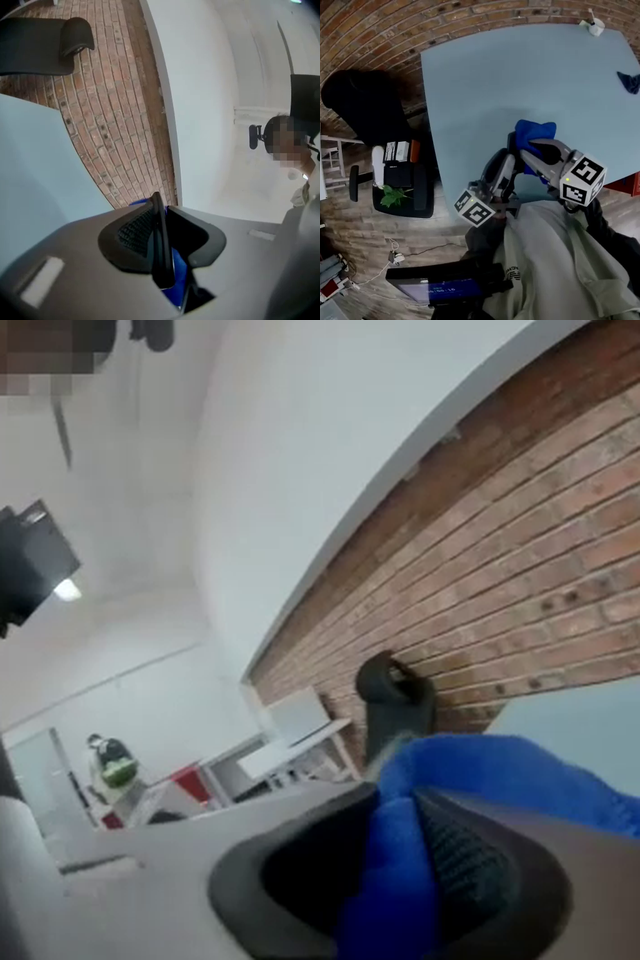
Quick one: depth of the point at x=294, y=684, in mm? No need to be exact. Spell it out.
Two thousand one hundred forty-one millimetres
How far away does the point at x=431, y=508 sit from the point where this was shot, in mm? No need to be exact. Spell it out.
Six hundred forty-seven millimetres
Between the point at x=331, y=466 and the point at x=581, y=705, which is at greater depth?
The point at x=331, y=466
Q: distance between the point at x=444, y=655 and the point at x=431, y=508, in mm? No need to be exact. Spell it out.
Four hundred forty-one millimetres
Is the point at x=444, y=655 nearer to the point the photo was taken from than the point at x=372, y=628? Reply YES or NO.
YES
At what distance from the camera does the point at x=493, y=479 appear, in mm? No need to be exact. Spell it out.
Four hundred seventy-seven millimetres
